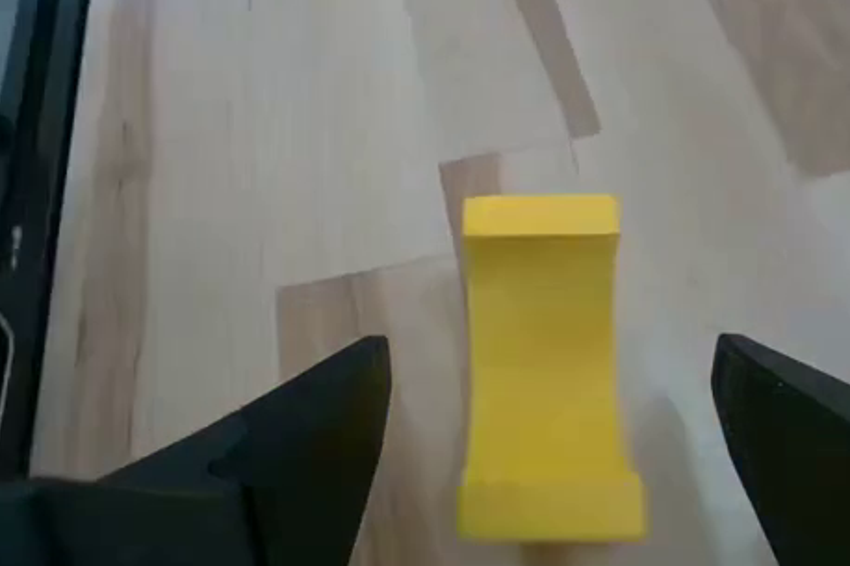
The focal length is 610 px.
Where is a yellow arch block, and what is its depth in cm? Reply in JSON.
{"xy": [561, 498], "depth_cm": 9.5}
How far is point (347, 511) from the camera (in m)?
0.087
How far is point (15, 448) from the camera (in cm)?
12.2
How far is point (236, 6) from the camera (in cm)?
18.1
